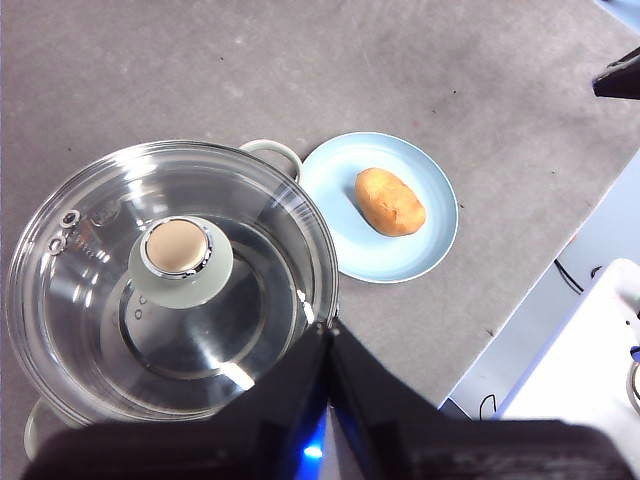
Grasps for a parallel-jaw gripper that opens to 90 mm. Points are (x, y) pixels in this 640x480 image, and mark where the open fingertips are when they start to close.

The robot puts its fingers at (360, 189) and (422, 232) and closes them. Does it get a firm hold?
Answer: No

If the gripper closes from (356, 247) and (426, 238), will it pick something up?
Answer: No

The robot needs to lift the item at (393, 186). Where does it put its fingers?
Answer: [[362, 230], [418, 193]]

